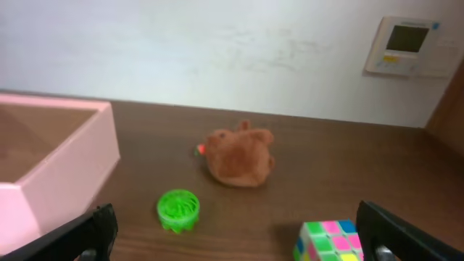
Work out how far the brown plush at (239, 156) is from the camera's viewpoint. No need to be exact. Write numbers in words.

fourteen inches

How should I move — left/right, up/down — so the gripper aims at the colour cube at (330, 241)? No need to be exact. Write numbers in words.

four inches to the right and five inches down

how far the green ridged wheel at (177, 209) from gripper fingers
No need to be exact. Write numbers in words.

nine inches

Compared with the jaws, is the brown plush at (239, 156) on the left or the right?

right

